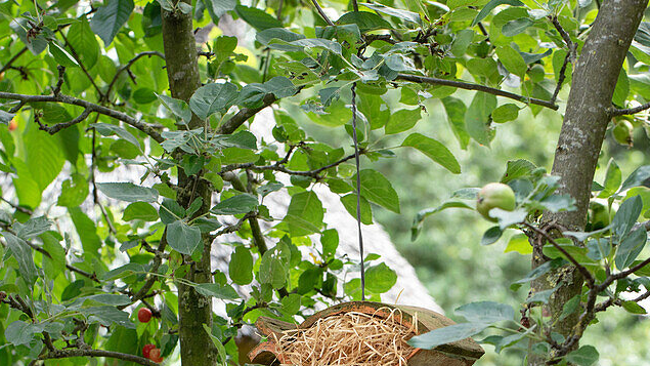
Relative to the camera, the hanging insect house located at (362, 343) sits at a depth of 1.4 m.
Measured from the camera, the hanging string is 1.4 m away.
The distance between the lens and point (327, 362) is 1.4 m.
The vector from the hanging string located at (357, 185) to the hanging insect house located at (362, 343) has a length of 0.2 m.
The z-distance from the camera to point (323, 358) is 1.4 m.
